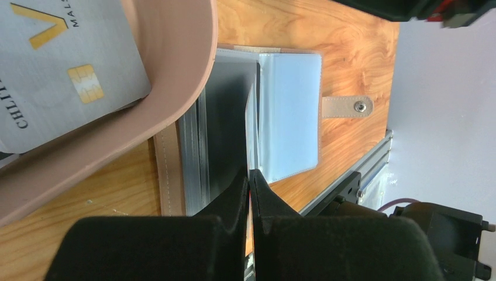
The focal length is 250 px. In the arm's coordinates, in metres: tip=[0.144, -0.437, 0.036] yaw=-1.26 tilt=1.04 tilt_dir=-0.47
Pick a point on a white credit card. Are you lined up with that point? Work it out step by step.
White credit card: at (73, 74)
Where the gripper would land, going straight down: (230, 168)
Gap right in the image ~ -0.084 m
Gap up in the image ~ 0.053 m
Image right, in the arm's axes = (cos(yaw), sin(yaw)) = (cos(-1.26), sin(-1.26)) = (0.306, -0.952)
Image up, in the arm's axes = (-sin(yaw), cos(yaw)) = (0.952, 0.306)
Move = gap right * image right + gap up * image up = -0.084 * (0.306, -0.952) + 0.053 * (0.952, 0.306) = (0.025, 0.096) m
Goal = tip + move = (0.144, -0.437) + (0.025, 0.096) = (0.169, -0.341) m
Length of the move = sqrt(0.025**2 + 0.096**2) = 0.099 m
Lined up (within 0.02 m)? 0.099 >= 0.02, so no
